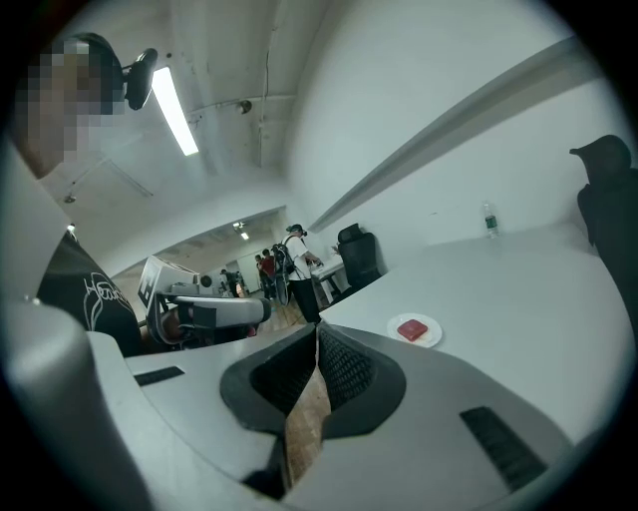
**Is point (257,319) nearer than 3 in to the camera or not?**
No.

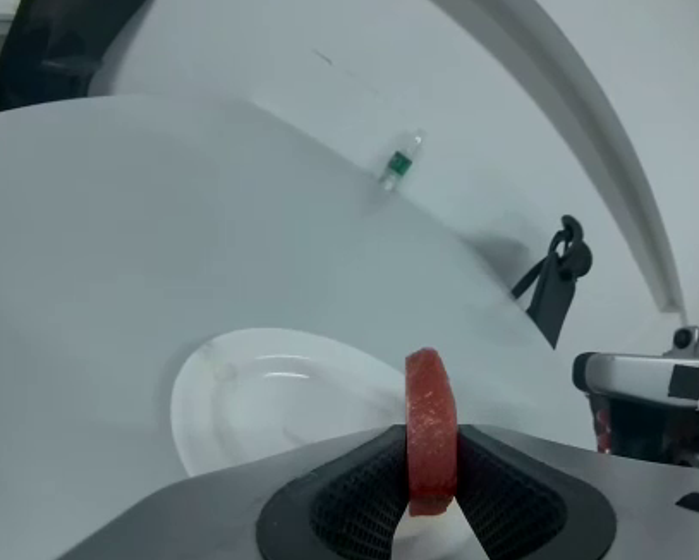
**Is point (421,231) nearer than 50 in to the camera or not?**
Yes.

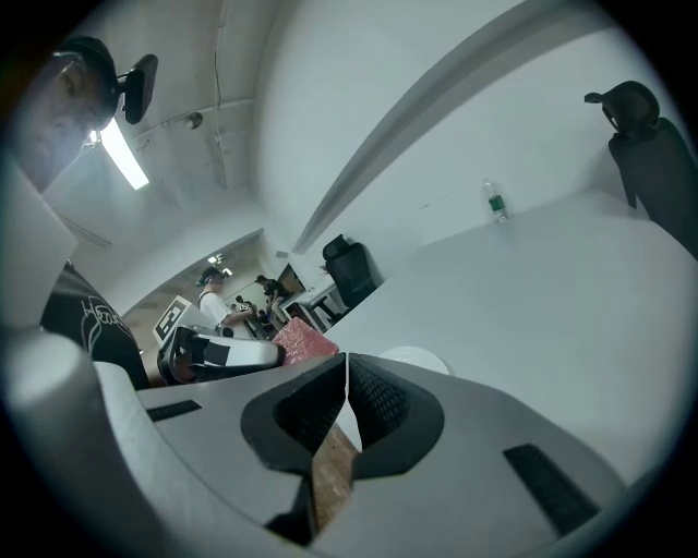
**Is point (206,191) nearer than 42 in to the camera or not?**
No.

